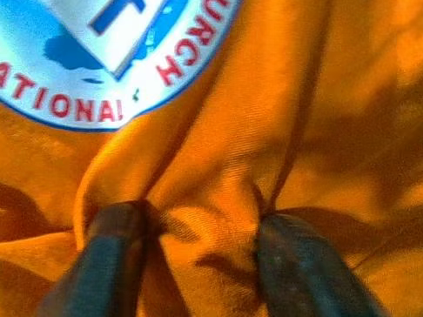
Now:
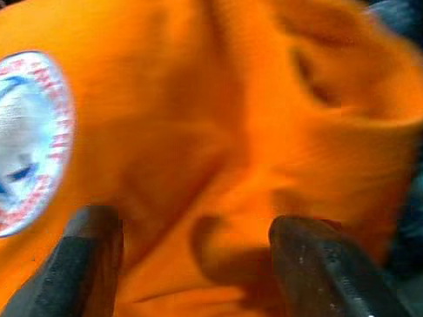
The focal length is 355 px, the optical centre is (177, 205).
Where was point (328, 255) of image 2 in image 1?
on the gripper
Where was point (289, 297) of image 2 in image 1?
on the gripper
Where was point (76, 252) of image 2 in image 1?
on the gripper
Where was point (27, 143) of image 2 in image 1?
out of view
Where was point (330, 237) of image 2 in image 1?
on the gripper
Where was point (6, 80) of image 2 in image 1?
out of view
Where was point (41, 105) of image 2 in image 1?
out of view
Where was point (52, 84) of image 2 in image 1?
out of view
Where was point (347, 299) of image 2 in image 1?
on the gripper
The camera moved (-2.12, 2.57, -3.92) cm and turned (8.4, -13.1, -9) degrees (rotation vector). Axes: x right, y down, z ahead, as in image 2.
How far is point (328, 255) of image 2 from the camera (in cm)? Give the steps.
Match in image 1: it moves with the camera, so can't triangulate
Depth ~ 7.0 cm
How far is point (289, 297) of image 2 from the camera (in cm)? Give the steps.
Match in image 1: it moves with the camera, so can't triangulate
Depth ~ 9.0 cm
